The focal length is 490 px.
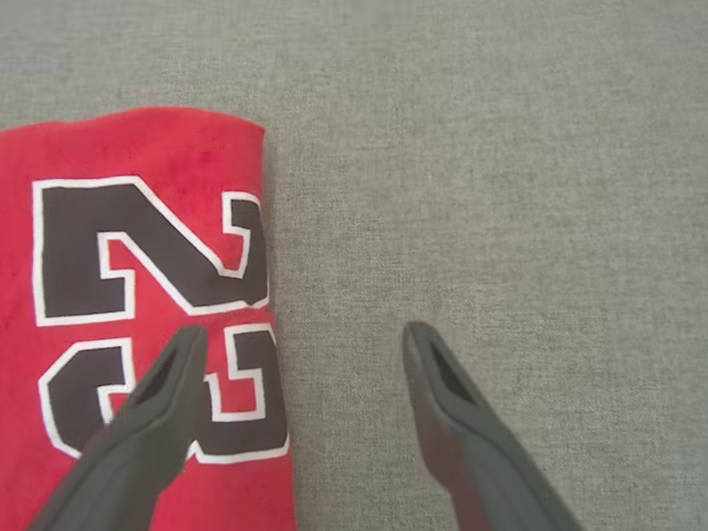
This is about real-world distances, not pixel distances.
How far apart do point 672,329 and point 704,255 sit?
0.03 meters

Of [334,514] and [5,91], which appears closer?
[334,514]

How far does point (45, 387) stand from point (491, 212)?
6.42 inches

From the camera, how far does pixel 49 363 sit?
0.14 meters

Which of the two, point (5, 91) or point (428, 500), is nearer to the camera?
point (428, 500)

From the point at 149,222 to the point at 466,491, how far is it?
12.1 cm

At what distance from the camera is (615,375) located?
0.17m

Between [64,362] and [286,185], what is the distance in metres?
0.10

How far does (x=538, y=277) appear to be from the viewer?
0.582 feet

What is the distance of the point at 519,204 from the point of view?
0.615 ft

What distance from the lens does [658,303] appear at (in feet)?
0.57

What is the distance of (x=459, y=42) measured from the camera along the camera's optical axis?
0.22 m

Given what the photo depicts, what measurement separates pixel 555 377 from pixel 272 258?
110 millimetres

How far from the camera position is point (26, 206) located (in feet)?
0.47

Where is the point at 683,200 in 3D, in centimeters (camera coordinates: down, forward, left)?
(-2.3, 18.5, -11.9)

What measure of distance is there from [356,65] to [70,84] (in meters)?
0.13

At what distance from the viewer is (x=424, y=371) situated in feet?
0.30

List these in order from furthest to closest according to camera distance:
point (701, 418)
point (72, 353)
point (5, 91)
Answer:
point (5, 91) > point (701, 418) > point (72, 353)

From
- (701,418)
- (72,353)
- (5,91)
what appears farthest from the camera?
(5,91)

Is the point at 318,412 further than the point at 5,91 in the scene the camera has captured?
No

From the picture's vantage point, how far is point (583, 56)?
21.2 cm

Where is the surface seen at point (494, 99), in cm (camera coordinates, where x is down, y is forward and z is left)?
(-6.5, 20.5, -5.6)

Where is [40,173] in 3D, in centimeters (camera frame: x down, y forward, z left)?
(-2.9, 14.6, 9.6)
